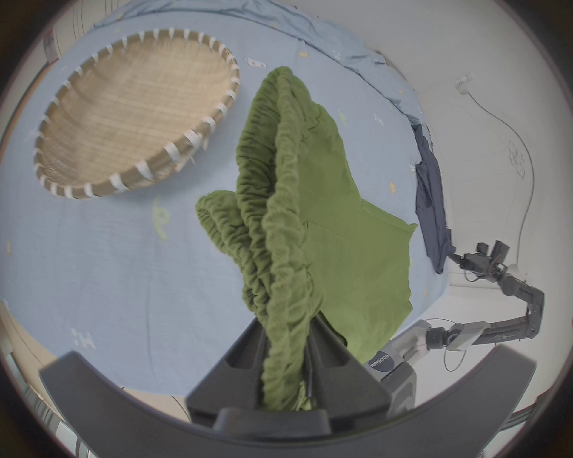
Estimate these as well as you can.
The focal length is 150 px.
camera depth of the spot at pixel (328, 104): 291 millimetres
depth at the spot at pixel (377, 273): 289 millimetres
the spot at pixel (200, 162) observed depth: 176 millimetres
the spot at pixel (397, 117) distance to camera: 482 millimetres
